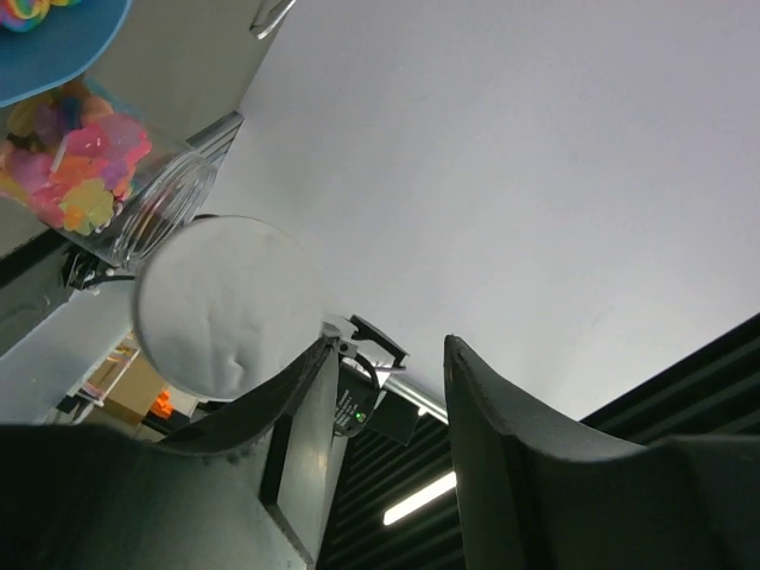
[request] Please tell me the depth of the blue tray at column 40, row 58 as seen from the camera. Round it. Write numbers in words.
[reply] nineteen centimetres
[request] Say whether the arm needs to shift left or right to align with the blue tray.
[reply] left
